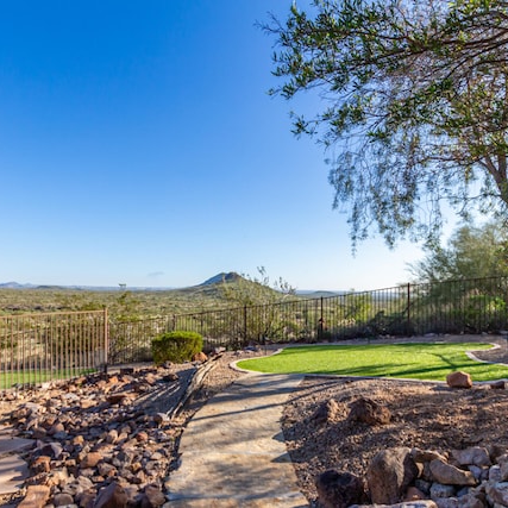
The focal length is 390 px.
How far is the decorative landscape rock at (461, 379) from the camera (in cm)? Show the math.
Edges: (445, 379), (472, 380)
True size ≈ 31.4 cm
Size in pixels = √((472 − 445)² + (380 − 379)²) = 27 px
Distance from the camera = focal length × true size / size in pixels = 390 × 31.4 / 27 = 453.6 cm
